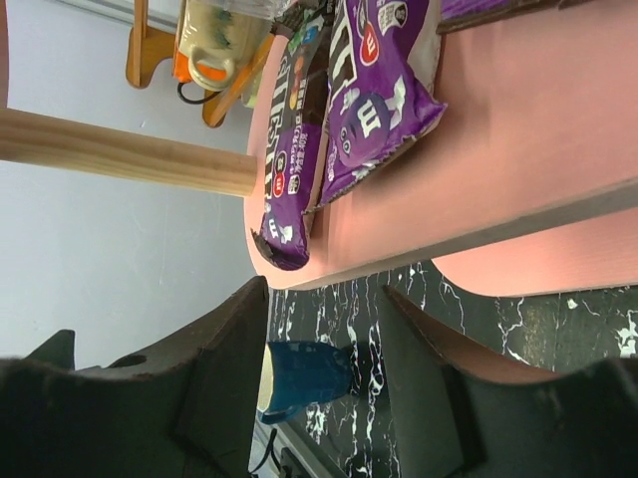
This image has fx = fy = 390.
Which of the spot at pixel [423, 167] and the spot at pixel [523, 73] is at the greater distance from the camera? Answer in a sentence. The more distant is the spot at pixel [423, 167].
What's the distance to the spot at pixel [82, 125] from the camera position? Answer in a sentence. The spot at pixel [82, 125] sits about 229mm away.
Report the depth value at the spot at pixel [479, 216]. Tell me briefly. Close to 91mm.
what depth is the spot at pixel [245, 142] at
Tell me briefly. 791mm from the camera.
